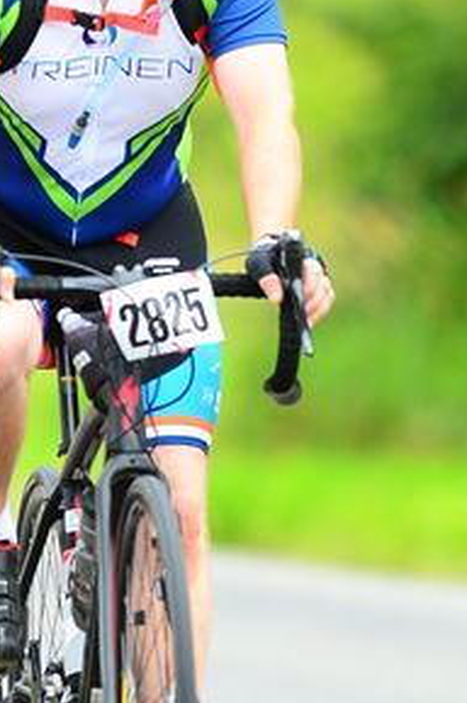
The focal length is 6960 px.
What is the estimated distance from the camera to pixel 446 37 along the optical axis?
59.2 meters

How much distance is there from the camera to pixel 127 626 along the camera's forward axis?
12657 mm

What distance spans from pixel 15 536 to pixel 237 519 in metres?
22.3

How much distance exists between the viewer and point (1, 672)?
14071 mm

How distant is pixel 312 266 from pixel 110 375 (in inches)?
22.9

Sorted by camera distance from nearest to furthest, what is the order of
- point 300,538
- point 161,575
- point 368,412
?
point 161,575 < point 300,538 < point 368,412

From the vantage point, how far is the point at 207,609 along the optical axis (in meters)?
13.4

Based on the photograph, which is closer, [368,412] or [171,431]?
[171,431]

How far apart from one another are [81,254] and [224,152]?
4782 cm

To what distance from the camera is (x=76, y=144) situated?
13.5m

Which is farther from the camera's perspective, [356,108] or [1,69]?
[356,108]

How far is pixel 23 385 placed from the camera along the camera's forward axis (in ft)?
44.4

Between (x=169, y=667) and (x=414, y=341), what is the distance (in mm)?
31609

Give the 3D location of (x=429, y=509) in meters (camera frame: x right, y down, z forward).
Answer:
(1.02, 0.82, 36.19)

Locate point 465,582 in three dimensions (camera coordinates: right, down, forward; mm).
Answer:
(1070, 1064, 32034)

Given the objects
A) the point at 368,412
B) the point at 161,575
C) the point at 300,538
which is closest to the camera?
the point at 161,575

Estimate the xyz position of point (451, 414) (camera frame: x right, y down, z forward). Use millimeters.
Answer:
(1343, 390, 42908)

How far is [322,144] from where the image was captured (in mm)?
61684

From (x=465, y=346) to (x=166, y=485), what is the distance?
104 feet

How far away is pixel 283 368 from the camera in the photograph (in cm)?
1249

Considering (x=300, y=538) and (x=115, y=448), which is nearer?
(x=115, y=448)

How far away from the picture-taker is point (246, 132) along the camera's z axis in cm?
1328

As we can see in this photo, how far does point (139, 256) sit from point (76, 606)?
2.92 feet
